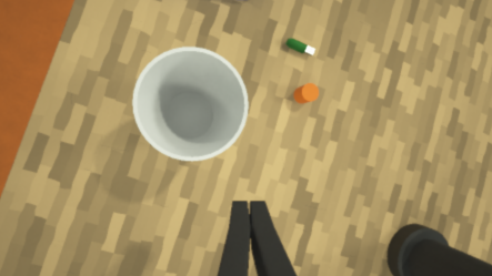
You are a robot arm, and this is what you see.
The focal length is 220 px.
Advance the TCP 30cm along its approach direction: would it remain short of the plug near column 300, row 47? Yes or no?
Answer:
No.
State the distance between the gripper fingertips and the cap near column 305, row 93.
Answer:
About 19.5cm straight-line.
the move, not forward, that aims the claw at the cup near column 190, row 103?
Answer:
6.0cm left and 1.8cm up, then it's aligned.
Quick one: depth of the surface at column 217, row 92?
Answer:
I'd estimate 23.4cm.
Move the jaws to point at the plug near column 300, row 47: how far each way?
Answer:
Move the gripper 8.0cm right and 8.0cm up.
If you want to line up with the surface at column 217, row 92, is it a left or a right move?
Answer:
left
